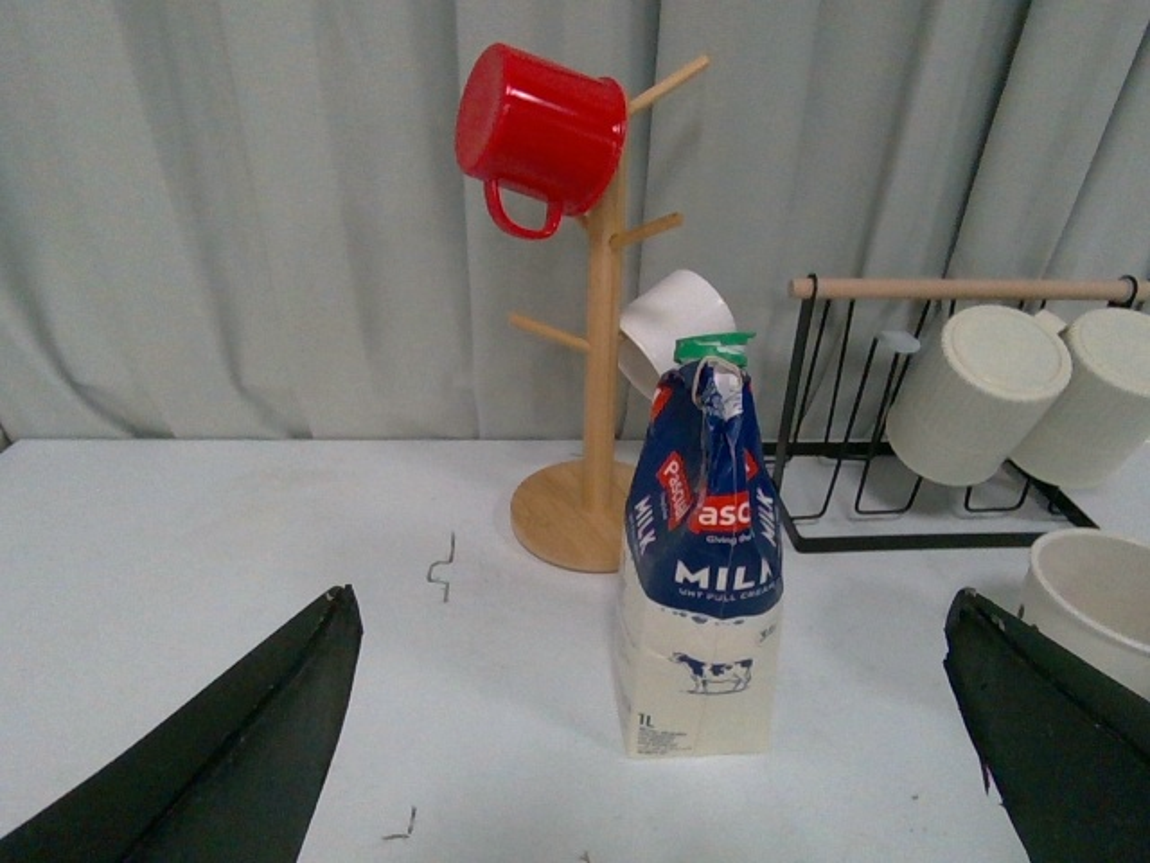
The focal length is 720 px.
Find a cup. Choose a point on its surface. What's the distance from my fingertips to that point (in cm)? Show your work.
Where the fingertips would meet: at (638, 593), depth ≈ 10.2 cm
Cup: at (541, 126), depth ≈ 35.7 cm
Ahead = object depth - fingertip depth = 35.7 - 10.2 = 25.5 cm
Right of the fingertips ≈ -2.6 cm
Down from the fingertips ≈ -17.9 cm
Total distance = sqrt(ahead^2 + right^2 + down^2) = sqrt(25.5^2 + (-2.6)^2 + (-17.9)^2) = 31.3 cm
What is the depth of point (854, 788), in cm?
35.5
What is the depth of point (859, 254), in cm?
54.7
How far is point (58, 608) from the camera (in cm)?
45.7
